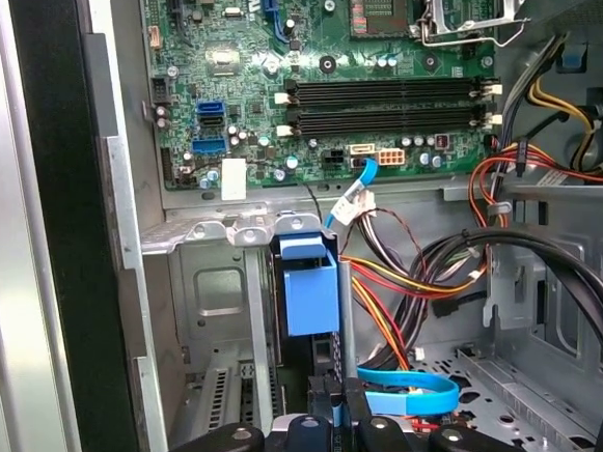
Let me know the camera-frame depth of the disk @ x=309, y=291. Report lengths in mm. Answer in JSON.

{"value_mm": 159}

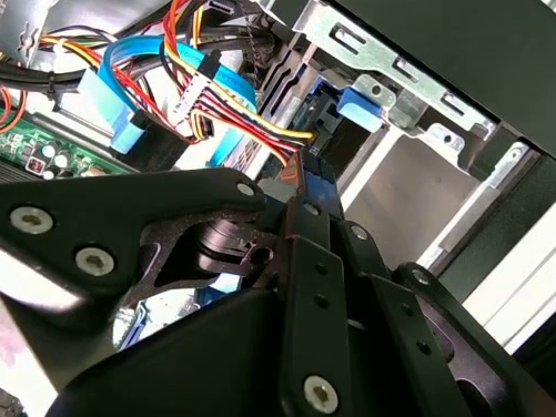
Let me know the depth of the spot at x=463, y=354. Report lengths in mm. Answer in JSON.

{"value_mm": 104}

